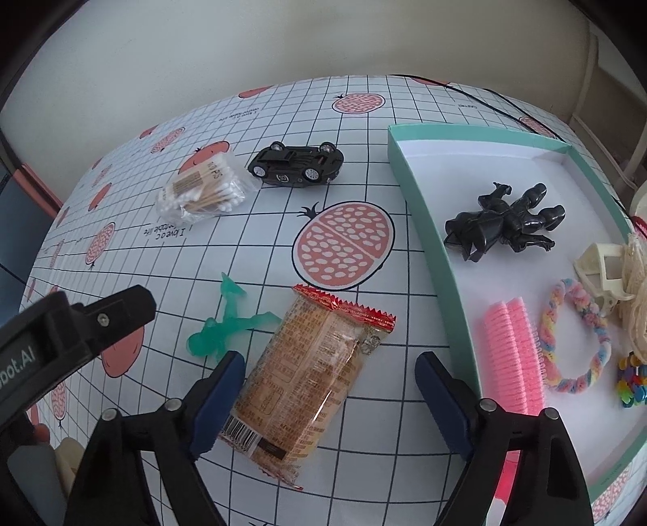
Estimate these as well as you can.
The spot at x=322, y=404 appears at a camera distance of 0.098 meters.
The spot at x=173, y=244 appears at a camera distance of 0.186 meters.
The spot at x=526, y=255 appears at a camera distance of 0.129 meters.
